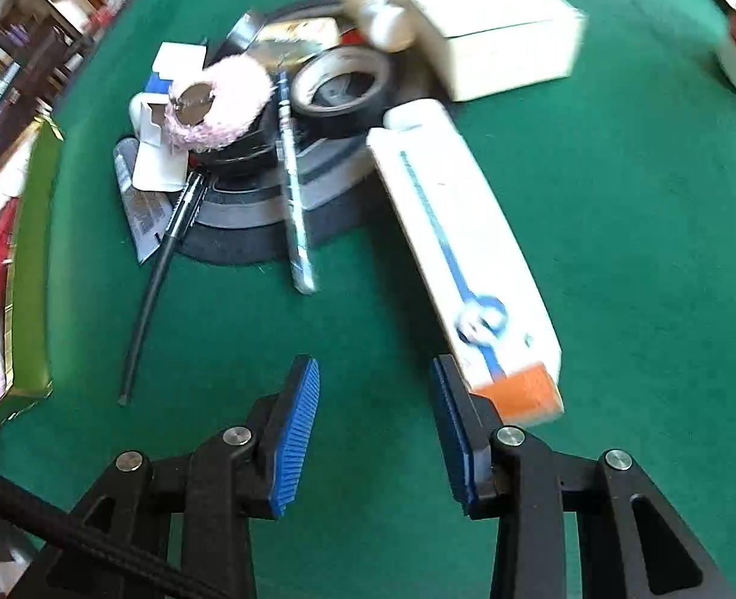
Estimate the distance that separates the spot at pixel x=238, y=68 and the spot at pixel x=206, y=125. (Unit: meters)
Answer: Around 0.03 m, point to point.
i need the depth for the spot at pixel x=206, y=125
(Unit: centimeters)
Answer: Close to 15 cm.
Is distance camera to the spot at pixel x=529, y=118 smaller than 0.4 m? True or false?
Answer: True
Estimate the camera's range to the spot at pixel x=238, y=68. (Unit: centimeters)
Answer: Roughly 15 cm from the viewpoint.
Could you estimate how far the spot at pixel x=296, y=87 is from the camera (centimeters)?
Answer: Estimated at 17 cm.
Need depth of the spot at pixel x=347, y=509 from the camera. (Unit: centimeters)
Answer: Estimated at 14 cm.
